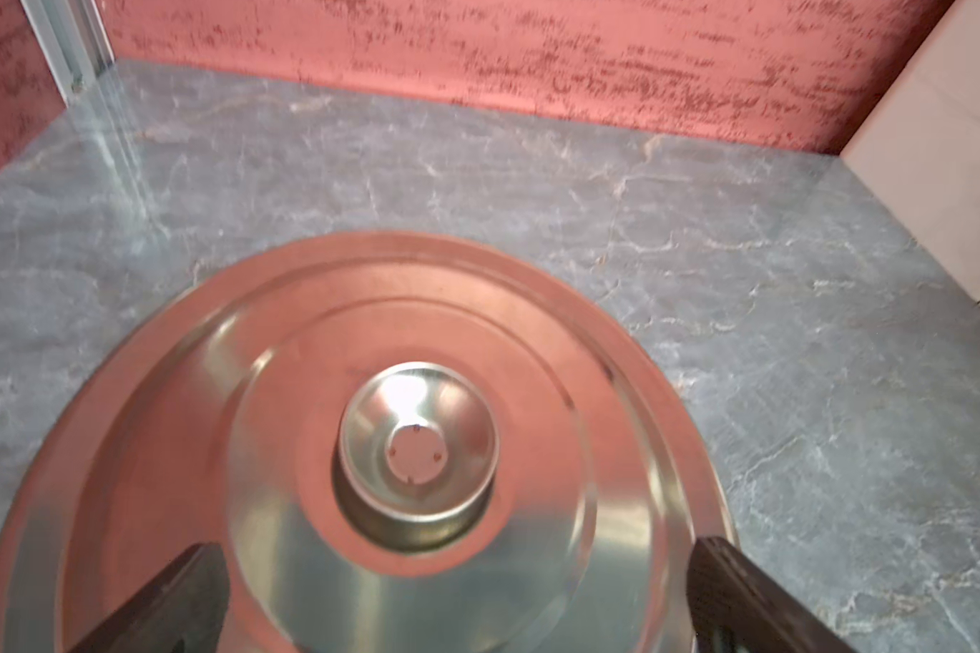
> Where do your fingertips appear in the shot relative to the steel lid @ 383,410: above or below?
Below
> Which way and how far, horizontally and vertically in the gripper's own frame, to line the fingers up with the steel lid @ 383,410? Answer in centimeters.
Left: 2.8 cm; down: 3.3 cm
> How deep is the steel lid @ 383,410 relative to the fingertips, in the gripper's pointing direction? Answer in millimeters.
Roughly 82 mm
